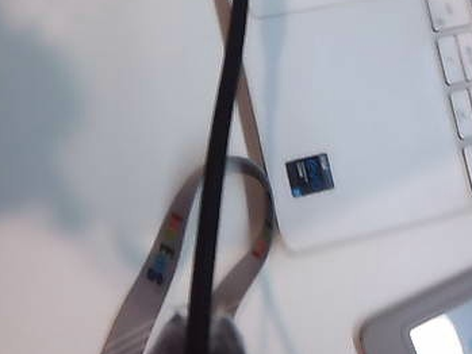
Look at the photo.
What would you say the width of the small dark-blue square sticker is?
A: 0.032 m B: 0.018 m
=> B: 0.018 m
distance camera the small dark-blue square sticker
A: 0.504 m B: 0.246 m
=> B: 0.246 m
